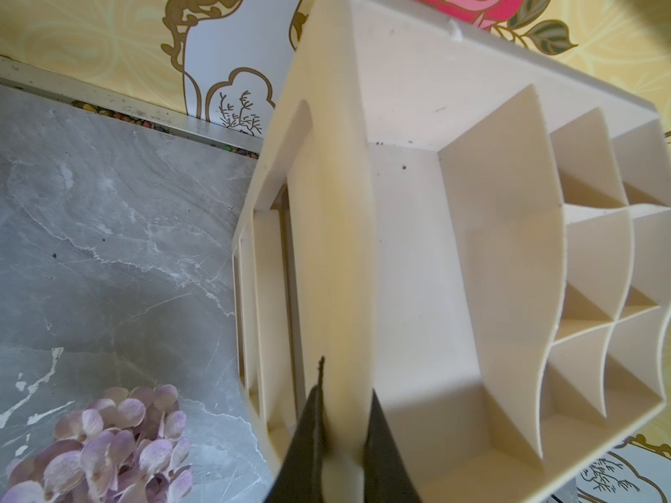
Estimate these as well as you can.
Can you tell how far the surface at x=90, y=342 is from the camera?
25.6 centimetres
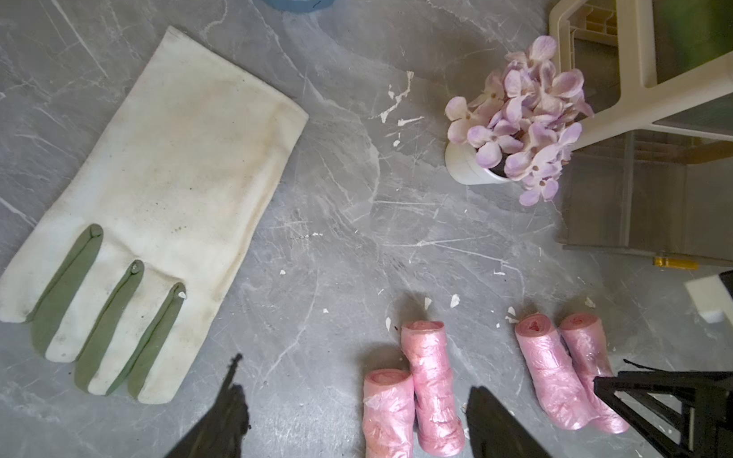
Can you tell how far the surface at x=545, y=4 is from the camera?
36.1 centimetres
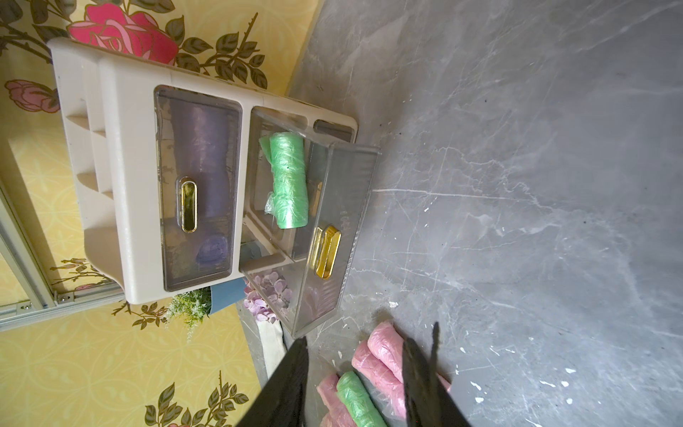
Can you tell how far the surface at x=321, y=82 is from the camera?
39.8 centimetres
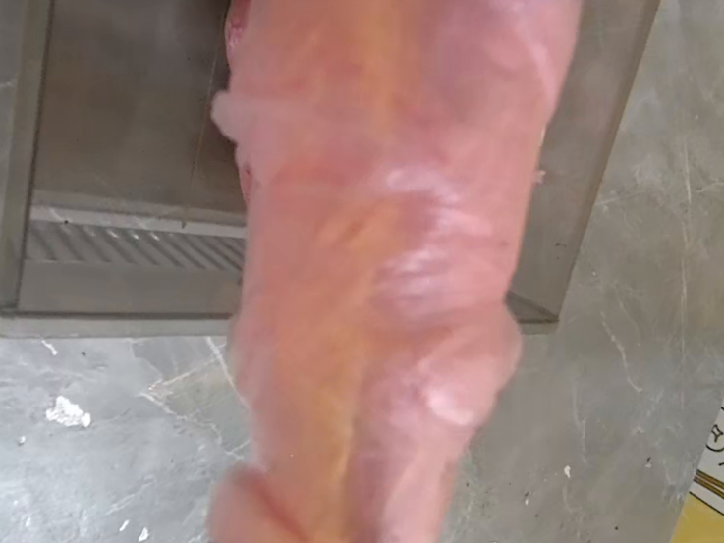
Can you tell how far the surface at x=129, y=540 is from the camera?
23.4 centimetres
